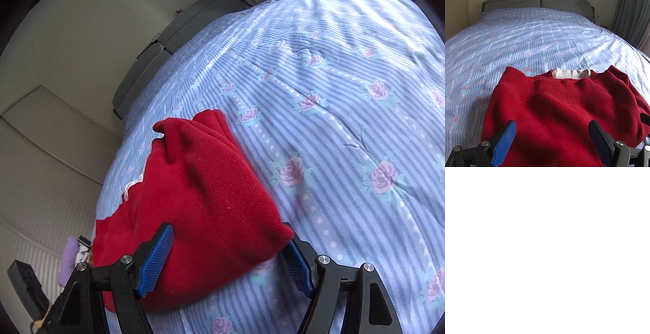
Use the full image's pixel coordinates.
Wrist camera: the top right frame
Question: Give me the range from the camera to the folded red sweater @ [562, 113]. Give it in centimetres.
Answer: ~14.7 cm

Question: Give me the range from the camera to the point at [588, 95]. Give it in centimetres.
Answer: ~19.8 cm

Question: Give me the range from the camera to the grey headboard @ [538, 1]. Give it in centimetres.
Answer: ~138.6 cm

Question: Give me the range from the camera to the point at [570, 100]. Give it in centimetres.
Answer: ~18.6 cm

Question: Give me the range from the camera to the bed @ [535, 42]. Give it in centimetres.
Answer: ~40.9 cm

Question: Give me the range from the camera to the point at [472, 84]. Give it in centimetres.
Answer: ~22.4 cm

